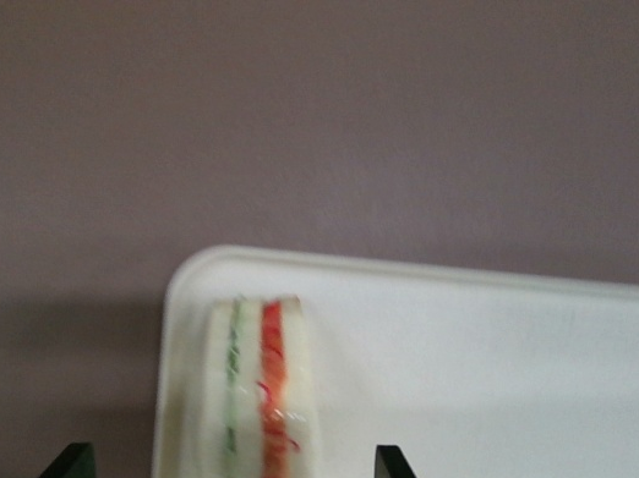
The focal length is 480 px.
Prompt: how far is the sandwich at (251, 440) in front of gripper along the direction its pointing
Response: about 1.5 inches

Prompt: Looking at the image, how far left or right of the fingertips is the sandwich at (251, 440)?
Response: right 0.1 inches

